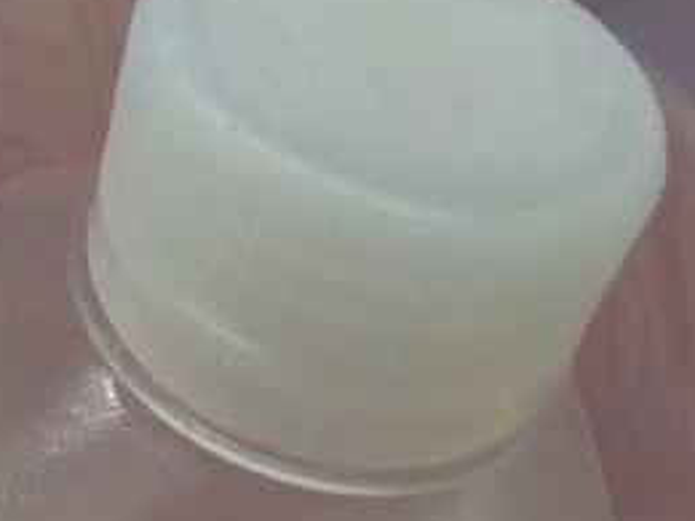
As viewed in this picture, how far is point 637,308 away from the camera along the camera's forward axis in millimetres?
225

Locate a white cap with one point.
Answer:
(370, 172)

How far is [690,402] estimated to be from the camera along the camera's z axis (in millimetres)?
218

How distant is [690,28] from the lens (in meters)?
0.171

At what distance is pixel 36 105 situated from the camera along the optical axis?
0.256m
